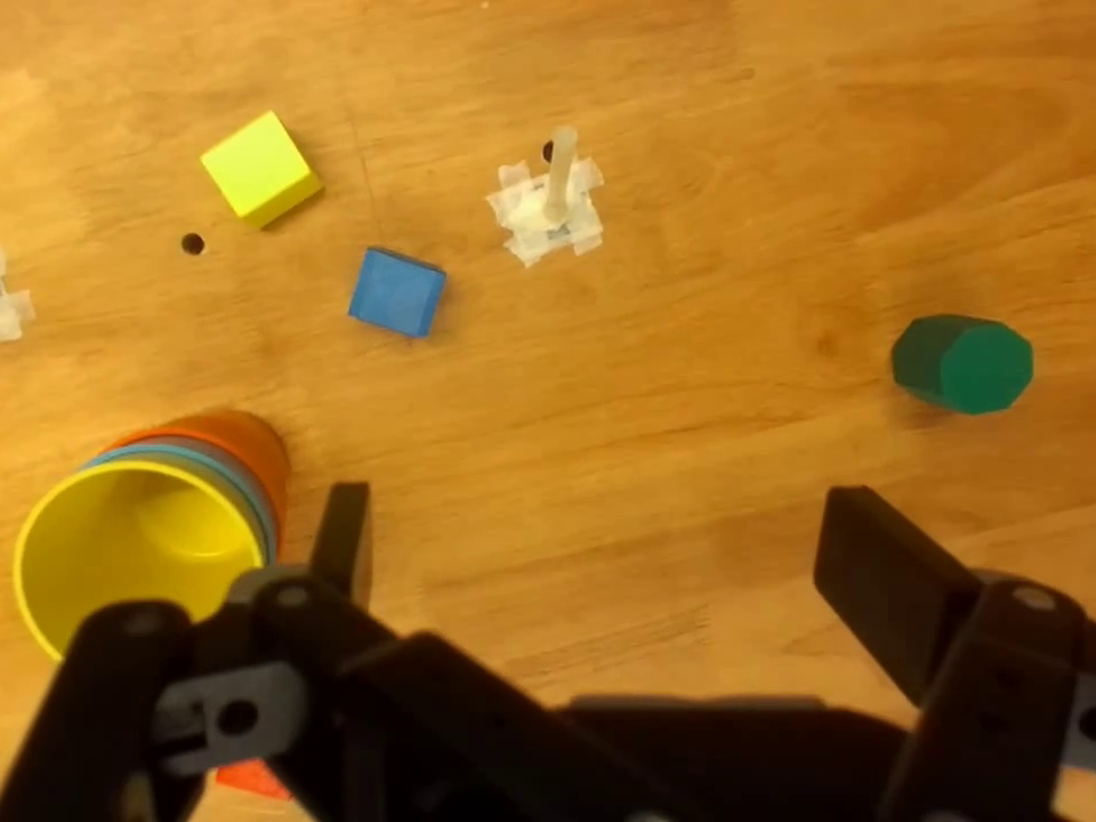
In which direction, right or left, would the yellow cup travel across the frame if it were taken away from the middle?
left
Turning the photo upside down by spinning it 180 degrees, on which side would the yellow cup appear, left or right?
right
